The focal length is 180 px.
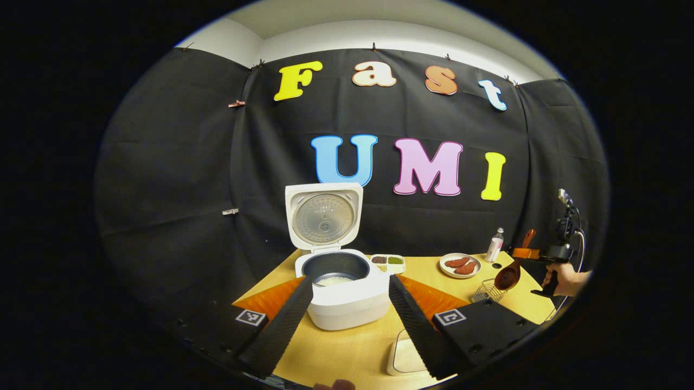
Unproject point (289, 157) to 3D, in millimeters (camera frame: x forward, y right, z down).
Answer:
(867, -312, -243)

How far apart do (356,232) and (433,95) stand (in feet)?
2.88

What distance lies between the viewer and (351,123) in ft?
2.59

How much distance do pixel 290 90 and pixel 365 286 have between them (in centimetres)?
111.9

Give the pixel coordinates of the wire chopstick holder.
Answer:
(487, 291)

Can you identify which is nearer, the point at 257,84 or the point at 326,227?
the point at 326,227

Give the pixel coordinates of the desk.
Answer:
(347, 352)

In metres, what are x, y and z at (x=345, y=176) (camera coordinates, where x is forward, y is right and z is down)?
(0.834, -0.012, -0.119)

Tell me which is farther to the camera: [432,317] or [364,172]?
[364,172]

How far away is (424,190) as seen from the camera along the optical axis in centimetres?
78.2

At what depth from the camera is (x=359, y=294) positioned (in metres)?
0.33

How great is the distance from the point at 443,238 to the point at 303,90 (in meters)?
1.21

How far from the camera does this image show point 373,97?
748mm

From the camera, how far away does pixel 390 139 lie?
0.77 metres

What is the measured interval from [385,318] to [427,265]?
0.41 metres

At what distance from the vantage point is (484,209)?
73.5 cm

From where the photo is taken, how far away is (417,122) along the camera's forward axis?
2.409ft

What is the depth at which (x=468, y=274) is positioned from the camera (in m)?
0.52

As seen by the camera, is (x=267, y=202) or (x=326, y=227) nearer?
(x=326, y=227)

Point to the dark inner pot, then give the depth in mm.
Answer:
(335, 267), 576 mm
